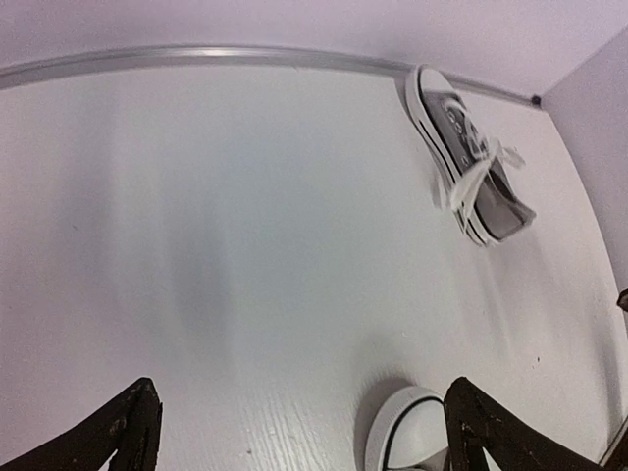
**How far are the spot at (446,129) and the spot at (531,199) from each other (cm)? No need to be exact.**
~22 cm

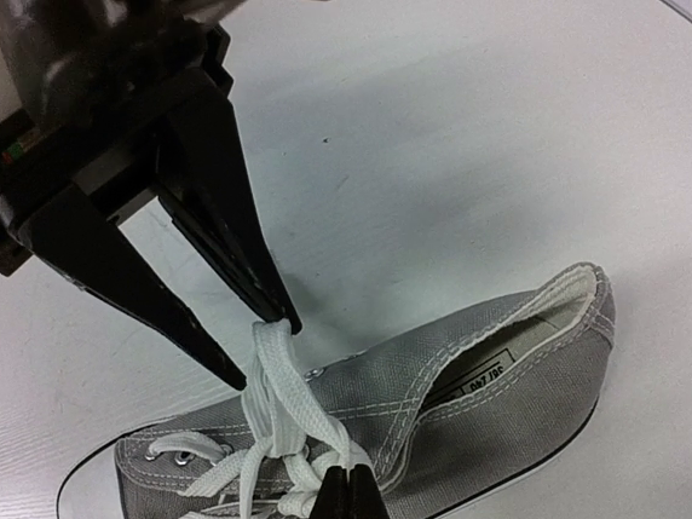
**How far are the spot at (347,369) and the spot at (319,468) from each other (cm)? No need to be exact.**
~4 cm

